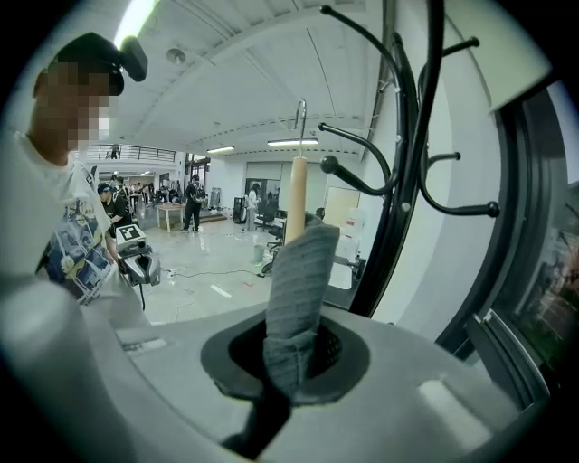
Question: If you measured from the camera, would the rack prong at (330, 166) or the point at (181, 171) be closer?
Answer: That's the rack prong at (330, 166).

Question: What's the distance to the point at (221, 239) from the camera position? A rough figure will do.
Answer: Estimated at 347 centimetres.

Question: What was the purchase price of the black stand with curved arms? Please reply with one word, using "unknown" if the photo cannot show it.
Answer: Unknown

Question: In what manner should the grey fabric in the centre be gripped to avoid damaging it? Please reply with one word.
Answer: Gently

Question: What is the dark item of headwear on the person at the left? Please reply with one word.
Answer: Cap

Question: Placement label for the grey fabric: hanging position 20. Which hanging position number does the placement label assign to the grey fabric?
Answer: The label assigns the grey fabric to hanging position 20.

